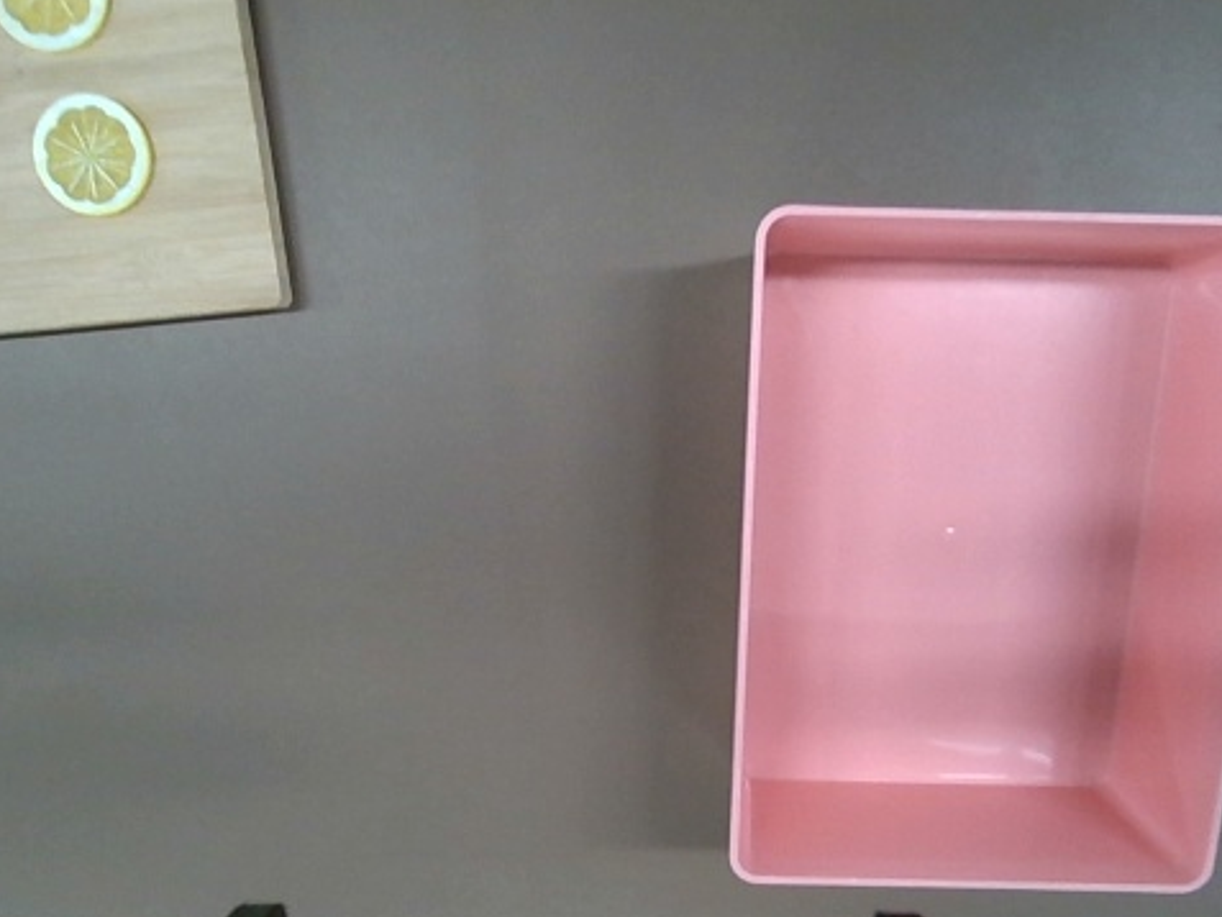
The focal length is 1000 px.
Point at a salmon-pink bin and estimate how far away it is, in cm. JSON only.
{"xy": [1020, 411], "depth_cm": 53.5}
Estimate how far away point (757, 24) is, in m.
0.496
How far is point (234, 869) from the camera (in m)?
0.604
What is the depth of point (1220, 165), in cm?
50.5
